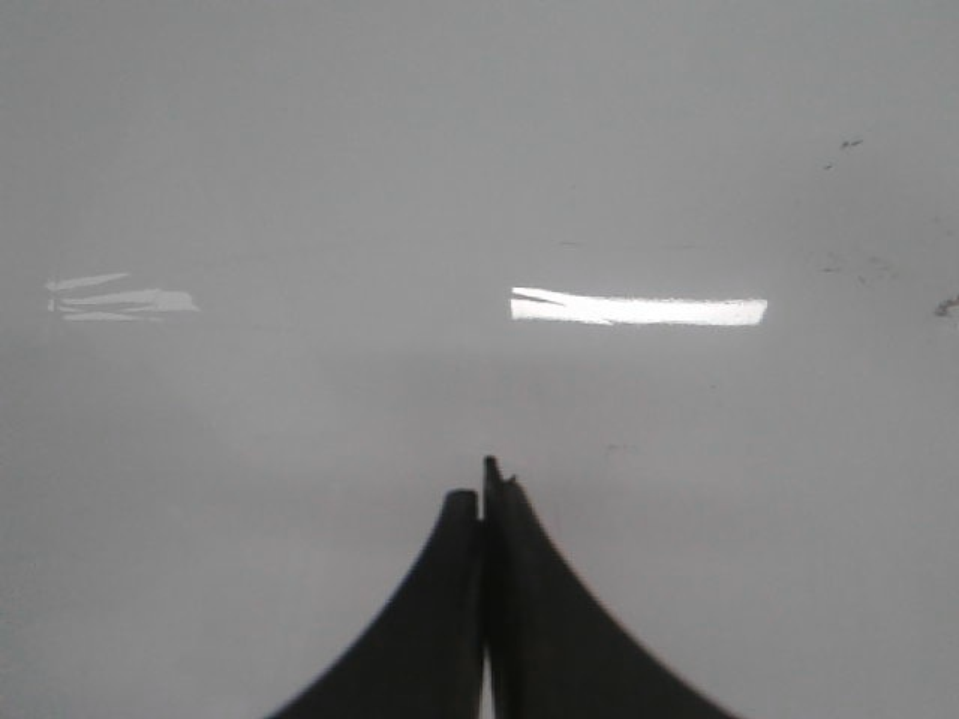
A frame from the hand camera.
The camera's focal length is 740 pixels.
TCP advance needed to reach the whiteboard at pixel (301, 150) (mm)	285
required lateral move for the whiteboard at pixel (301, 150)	left
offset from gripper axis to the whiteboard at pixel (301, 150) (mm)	left 92, up 30
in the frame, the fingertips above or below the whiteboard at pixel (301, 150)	below
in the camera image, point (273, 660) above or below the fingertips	below
